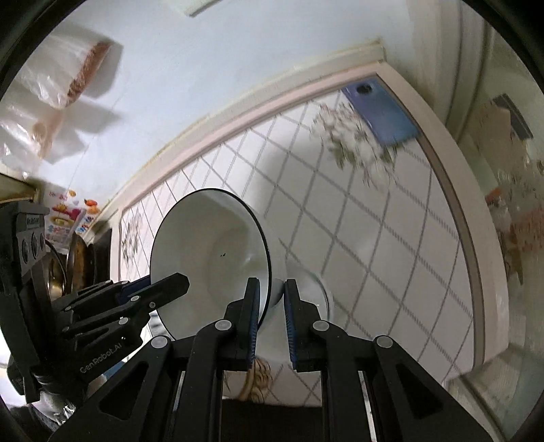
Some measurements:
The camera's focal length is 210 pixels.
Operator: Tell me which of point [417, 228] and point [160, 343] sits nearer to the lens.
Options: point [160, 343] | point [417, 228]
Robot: point [160, 343]
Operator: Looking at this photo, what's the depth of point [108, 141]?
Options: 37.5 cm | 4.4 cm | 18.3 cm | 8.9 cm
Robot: 37.5 cm
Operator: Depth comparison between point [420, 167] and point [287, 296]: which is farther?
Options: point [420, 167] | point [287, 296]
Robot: point [420, 167]
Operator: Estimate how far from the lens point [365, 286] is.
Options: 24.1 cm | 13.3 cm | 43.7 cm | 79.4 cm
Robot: 24.1 cm
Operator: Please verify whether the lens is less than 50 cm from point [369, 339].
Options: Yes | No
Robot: Yes
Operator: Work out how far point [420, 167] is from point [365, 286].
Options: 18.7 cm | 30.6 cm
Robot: 18.7 cm
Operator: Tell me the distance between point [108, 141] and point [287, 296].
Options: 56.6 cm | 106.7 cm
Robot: 56.6 cm
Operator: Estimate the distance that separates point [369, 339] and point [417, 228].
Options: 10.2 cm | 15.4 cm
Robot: 15.4 cm
